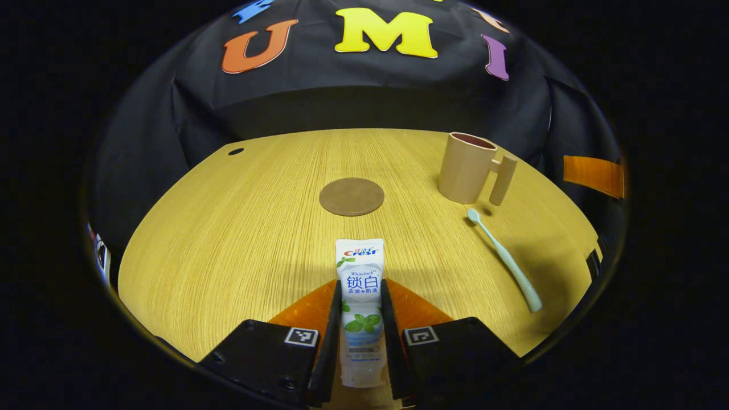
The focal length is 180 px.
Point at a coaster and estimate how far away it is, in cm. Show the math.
Location: (351, 196)
Edge pixels: (319, 197), (384, 197)
Span in pixels = 384 - 319 = 65 px
Physical span ≈ 8.9 cm
Depth = focal length × physical span / span in pixels = 180 × 8.9 / 65 = 24.6 cm
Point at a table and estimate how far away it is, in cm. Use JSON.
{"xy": [228, 239], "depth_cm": 17.6}
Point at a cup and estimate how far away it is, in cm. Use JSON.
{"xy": [466, 168], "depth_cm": 20.2}
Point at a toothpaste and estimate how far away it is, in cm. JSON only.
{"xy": [360, 285], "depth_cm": 12.9}
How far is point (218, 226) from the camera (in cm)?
19.1
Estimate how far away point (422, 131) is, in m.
0.544
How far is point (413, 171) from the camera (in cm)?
31.1
